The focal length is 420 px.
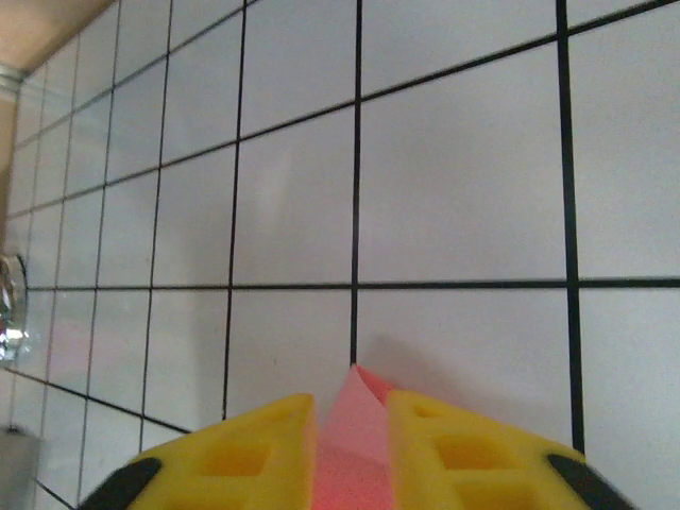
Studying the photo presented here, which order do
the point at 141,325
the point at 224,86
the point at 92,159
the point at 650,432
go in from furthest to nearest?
the point at 92,159 > the point at 141,325 > the point at 224,86 > the point at 650,432

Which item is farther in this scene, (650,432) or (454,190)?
(454,190)

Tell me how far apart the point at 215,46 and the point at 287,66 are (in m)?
0.090

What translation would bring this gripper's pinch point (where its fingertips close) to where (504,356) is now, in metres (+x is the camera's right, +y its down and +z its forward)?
(0.064, 0.005, 0.075)

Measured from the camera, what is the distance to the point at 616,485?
142 mm

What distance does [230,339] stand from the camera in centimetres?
27.1

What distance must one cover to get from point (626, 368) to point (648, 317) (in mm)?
19

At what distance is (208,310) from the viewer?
0.942 ft

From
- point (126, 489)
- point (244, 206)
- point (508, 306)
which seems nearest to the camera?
point (126, 489)

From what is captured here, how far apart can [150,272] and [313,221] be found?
17.5 cm

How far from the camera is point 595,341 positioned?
0.150 meters

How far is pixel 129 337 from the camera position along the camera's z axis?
349mm

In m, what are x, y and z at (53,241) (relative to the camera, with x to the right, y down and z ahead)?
(-0.326, -0.020, 0.474)

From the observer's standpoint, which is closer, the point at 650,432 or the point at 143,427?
the point at 650,432

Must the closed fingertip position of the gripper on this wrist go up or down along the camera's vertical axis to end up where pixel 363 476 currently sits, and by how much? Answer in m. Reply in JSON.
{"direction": "down", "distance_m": 0.068}

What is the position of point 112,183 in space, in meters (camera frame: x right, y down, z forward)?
(-0.219, -0.073, 0.400)

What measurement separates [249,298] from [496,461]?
0.211 meters

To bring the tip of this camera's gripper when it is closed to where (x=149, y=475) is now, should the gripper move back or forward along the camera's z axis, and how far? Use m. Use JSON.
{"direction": "back", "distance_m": 0.033}

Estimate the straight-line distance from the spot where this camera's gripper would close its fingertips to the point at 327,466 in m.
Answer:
0.136

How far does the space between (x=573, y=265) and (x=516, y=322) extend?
3.0 centimetres

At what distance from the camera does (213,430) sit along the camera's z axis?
72 mm

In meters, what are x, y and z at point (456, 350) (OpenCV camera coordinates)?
(0.050, 0.039, 0.180)

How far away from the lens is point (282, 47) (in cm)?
26.9

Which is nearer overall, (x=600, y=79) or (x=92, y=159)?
(x=600, y=79)

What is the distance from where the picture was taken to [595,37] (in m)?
0.160

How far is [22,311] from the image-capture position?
501mm
